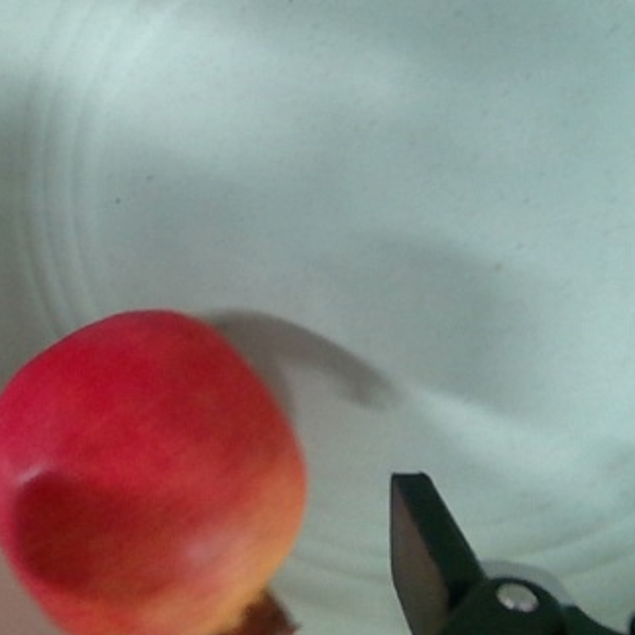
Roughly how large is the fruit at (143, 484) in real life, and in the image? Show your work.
Physical size ≈ 7.3 cm
Endpoints: (50, 349), (237, 619)
Size in pixels = √((237 - 50)² + (619 - 349)²) = 328 px
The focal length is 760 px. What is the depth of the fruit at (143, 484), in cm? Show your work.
Distance from the camera = focal length × physical size / size in pixels = 760 × 7.3 / 328 = 16.9 cm
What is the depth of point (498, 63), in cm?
15.6
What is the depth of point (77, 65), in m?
0.20
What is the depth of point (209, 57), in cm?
18.4
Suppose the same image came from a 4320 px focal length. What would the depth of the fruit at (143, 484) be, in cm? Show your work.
Distance from the camera = focal length × physical size / size in pixels = 4320 × 7.3 / 328 = 96.1 cm
